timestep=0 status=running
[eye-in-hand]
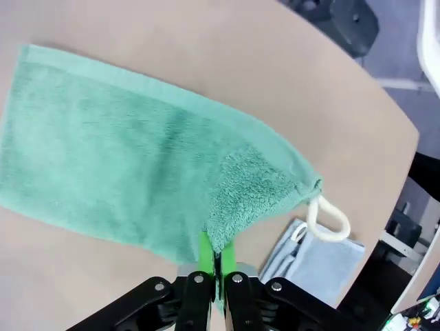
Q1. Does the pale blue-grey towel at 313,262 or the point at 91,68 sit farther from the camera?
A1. the pale blue-grey towel at 313,262

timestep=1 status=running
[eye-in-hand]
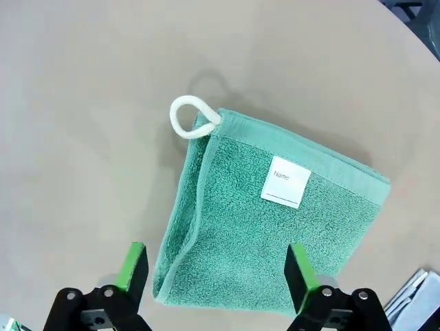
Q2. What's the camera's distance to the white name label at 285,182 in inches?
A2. 6.8in

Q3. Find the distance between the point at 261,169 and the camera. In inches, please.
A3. 6.6in

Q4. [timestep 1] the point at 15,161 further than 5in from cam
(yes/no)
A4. yes

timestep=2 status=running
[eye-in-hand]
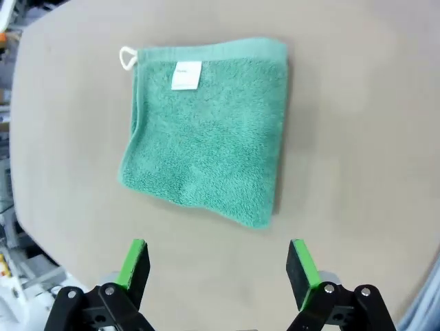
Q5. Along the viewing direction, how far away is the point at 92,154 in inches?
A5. 14.0in

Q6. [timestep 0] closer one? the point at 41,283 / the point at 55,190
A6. the point at 55,190

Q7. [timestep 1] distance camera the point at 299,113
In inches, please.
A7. 7.0in

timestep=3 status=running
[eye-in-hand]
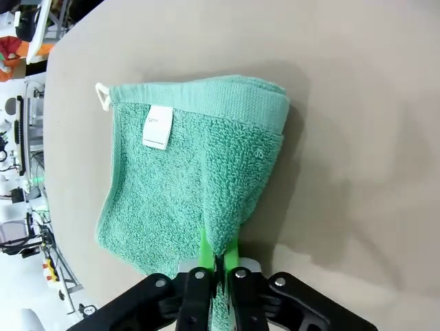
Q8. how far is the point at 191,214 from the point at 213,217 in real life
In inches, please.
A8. 1.5in

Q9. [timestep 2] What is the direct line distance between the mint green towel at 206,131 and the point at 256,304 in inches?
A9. 8.2in

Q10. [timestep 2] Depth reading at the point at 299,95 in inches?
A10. 8.5in

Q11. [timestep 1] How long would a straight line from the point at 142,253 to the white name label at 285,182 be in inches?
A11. 4.2in

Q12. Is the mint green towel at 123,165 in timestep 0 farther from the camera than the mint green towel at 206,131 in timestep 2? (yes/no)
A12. no

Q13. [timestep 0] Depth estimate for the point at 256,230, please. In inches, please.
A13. 12.0in

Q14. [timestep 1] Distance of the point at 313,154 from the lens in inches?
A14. 6.6in

